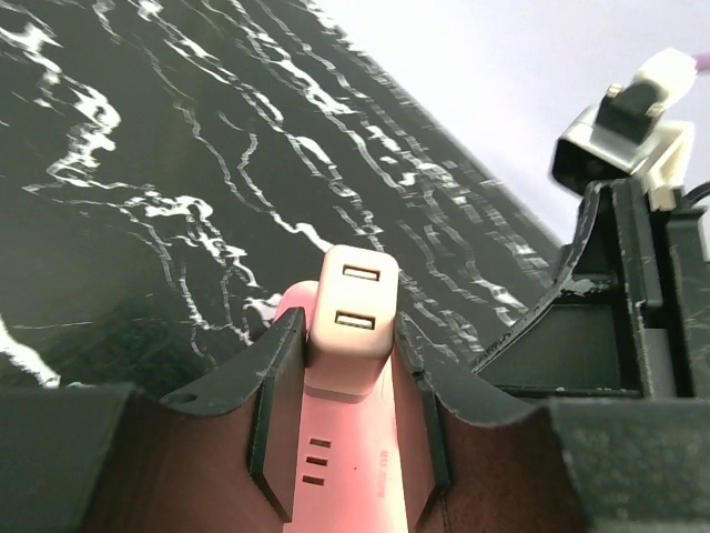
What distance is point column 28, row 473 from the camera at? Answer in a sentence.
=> The camera sees point column 28, row 473 at a depth of 0.030 m.
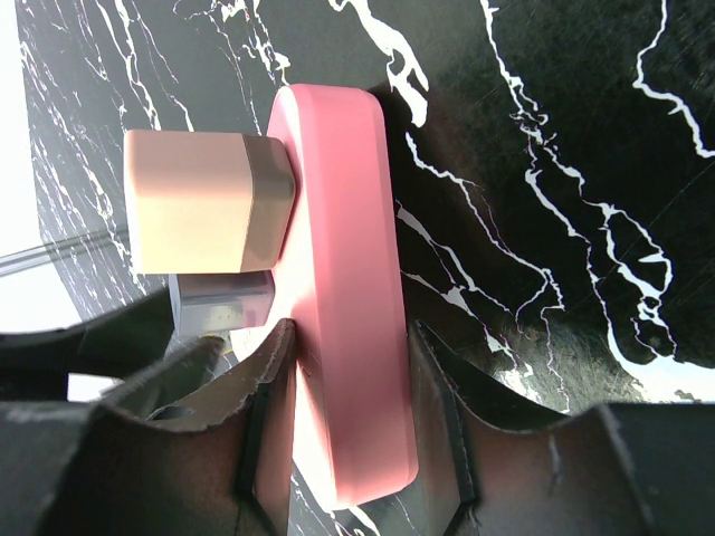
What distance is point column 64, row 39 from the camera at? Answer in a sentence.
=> The camera sees point column 64, row 39 at a depth of 0.354 m.
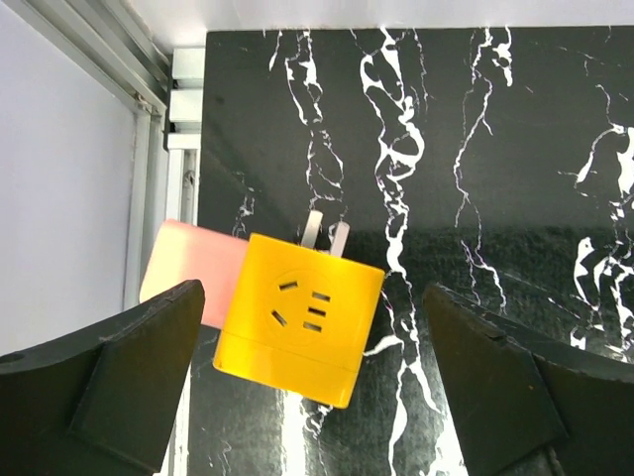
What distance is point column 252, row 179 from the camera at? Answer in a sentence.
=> The camera sees point column 252, row 179 at a depth of 0.226 m.
